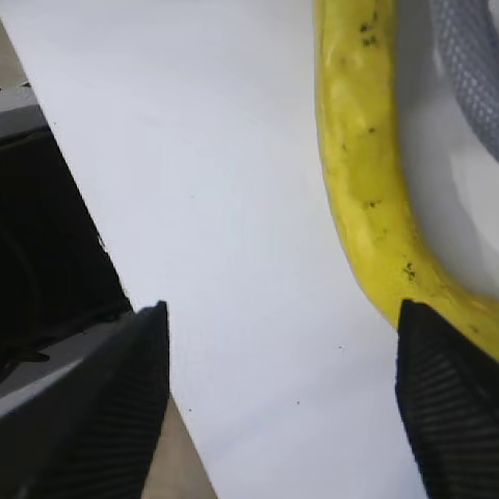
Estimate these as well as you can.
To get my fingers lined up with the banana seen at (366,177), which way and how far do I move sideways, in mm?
The left/right gap between the gripper fingers and the banana seen at (366,177) measures 36 mm right.
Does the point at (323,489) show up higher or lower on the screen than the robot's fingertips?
In the image, the point at (323,489) appears lower than the robot's fingertips.
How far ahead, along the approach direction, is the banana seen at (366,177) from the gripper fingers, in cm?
Ignoring sideways offset, the banana seen at (366,177) is ahead of the fingertips along the gripper's pointing direction by 9.3 cm.
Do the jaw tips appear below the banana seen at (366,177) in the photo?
Yes.
